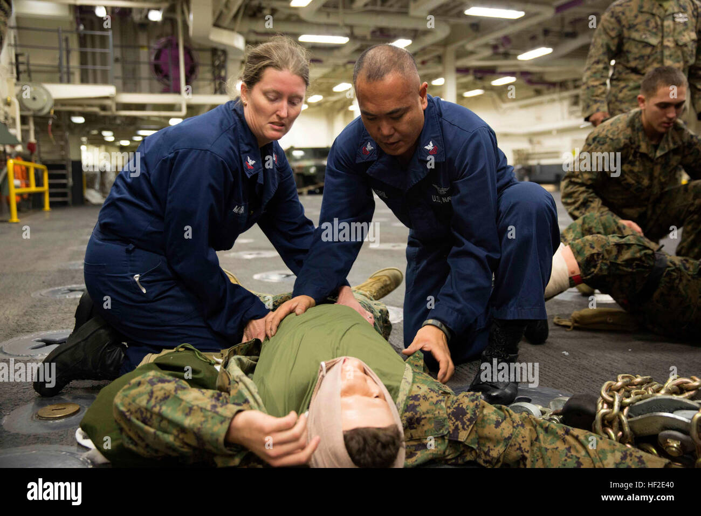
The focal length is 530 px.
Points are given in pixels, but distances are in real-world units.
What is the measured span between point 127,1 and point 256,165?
36.1 ft

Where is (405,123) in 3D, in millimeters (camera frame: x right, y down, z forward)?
(177, -434, 1718)

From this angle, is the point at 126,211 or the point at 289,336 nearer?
the point at 289,336

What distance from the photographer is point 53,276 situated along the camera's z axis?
13.0 ft

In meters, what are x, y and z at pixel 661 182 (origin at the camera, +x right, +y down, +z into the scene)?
(1.76, -0.43, 3.02)

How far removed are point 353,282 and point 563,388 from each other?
1.99 metres

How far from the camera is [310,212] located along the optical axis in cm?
987

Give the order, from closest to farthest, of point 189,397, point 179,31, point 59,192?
point 189,397, point 179,31, point 59,192

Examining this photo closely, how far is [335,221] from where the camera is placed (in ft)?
6.71

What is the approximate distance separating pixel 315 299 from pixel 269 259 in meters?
3.06

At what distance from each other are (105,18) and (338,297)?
12928mm

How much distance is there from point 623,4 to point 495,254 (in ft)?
9.64

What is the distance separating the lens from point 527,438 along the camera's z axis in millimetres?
1280

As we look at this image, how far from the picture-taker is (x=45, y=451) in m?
1.39

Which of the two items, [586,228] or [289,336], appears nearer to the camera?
[289,336]

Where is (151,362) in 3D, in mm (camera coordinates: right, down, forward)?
(-554, 290, 1479)

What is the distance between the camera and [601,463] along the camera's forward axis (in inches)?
47.5

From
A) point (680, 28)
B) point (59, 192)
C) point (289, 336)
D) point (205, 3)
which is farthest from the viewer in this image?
point (59, 192)

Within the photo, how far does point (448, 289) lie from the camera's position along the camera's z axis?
178 cm

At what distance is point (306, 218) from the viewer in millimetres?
2367

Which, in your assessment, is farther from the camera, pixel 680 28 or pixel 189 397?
pixel 680 28

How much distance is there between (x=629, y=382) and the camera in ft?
4.97

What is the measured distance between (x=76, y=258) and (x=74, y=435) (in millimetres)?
3699
